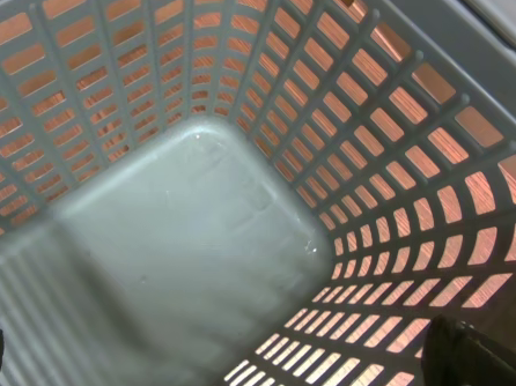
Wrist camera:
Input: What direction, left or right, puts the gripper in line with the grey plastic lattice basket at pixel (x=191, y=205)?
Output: left
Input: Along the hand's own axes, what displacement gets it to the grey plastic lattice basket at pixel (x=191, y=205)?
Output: 1.2 cm to the left; 10.3 cm down; 28.8 cm forward.
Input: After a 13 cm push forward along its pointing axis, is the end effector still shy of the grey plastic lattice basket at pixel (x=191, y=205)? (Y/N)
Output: Y.
